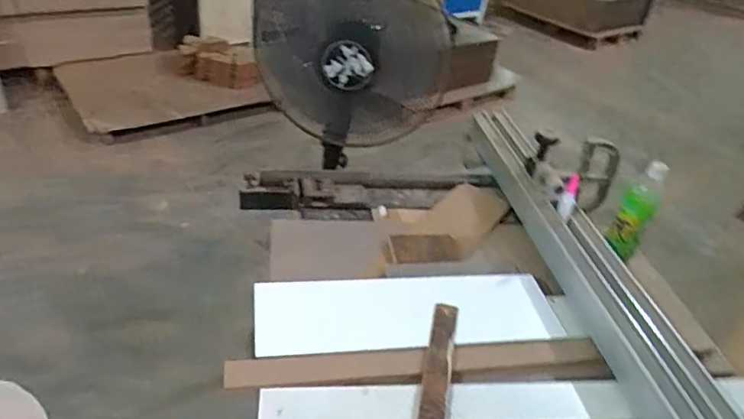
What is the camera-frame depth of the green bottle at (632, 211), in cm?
106.4
